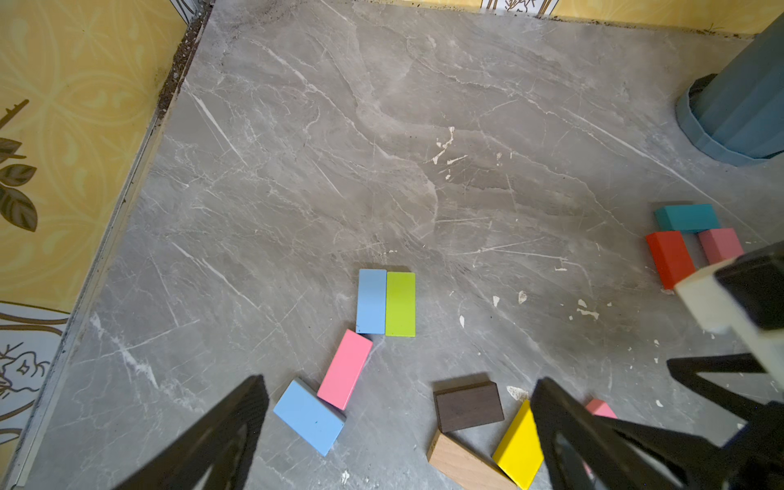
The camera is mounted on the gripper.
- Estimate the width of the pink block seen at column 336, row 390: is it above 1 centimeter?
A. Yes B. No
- A
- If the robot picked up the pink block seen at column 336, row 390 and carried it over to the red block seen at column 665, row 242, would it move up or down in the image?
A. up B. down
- A
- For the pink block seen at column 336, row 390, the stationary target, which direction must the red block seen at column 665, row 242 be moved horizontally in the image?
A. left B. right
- A
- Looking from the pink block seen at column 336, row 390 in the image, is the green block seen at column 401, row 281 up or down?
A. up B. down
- A
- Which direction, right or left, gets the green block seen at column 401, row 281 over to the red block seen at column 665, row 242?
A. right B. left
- A
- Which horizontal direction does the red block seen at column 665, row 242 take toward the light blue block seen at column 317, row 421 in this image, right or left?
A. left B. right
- A
